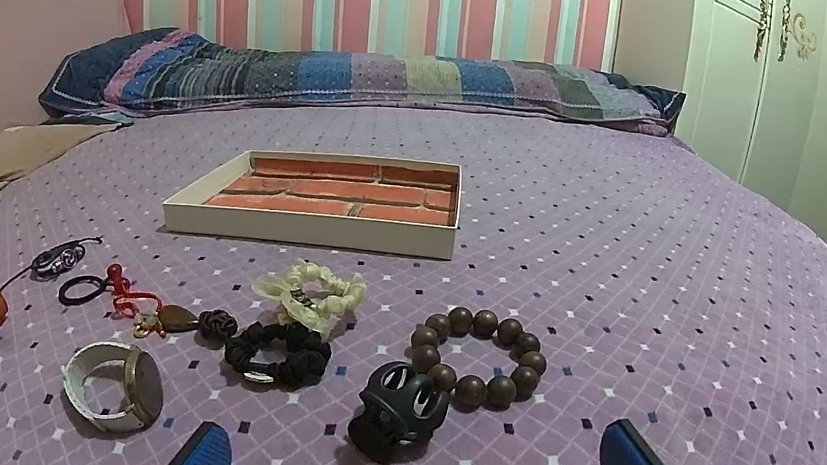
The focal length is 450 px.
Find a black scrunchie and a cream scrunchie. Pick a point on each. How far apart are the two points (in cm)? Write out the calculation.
Black scrunchie: pixel (309, 353), depth ~ 28.0 cm
Cream scrunchie: pixel (301, 301), depth ~ 31.0 cm
Offset across the image ~ 3.5 cm
Depth offset = 31.0 - 28.0 = 3.0 cm
Straight-line distance = sqrt(offset across the image**2 + depth offset**2) = sqrt(3.5**2 + 3.0**2) = 4.6 cm
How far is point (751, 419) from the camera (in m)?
0.27
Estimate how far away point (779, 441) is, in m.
0.25
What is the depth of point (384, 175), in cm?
64.4
